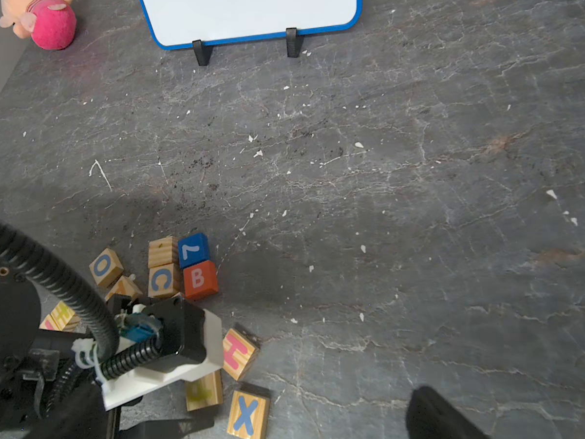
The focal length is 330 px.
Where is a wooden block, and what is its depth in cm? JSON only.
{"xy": [250, 406], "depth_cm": 27.0}
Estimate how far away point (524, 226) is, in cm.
26.4
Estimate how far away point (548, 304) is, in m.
0.241
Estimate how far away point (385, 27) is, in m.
0.386
